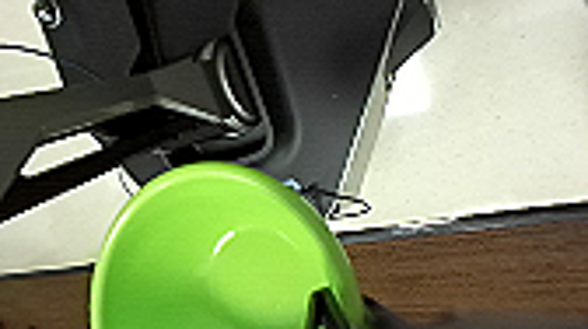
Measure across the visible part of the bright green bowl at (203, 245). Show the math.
Real size ~ 12.9 cm
Edge pixels: (103, 245), (337, 245)
Apparent size = 337 - 103 = 234 px
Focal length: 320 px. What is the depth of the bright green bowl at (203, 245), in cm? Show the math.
Distance = focal length * real size / apparent size = 320 * 12.9 / 234 = 17.6 cm
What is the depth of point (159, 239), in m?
0.186
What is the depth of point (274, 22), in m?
0.429
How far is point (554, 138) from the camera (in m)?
0.635
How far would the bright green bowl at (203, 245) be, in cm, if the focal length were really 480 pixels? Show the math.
Distance = focal length * real size / apparent size = 480 * 12.9 / 234 = 26.5 cm
